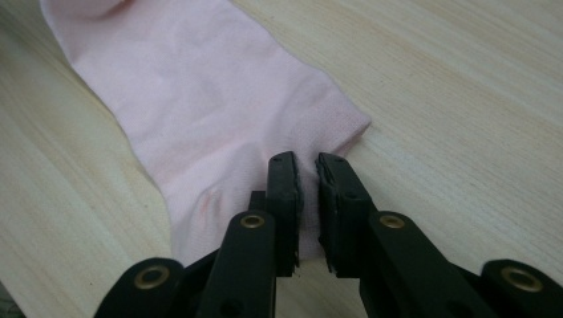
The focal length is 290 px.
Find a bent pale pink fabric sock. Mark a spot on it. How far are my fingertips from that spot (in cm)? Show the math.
Where the fingertips would meet: pixel (303, 175), depth ≈ 11.2 cm
Bent pale pink fabric sock: pixel (218, 102), depth ≈ 10.9 cm
Ahead = object depth - fingertip depth = 10.9 - 11.2 = -0.3 cm
Right of the fingertips ≈ -3.3 cm
Down from the fingertips ≈ -2.8 cm
Distance = √(ahead² + right² + down²) = √((-0.3)² + (-3.3)² + (-2.8)²) = 4.3 cm
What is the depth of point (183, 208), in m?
0.10
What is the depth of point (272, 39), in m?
0.12
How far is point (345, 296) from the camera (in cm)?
10.4
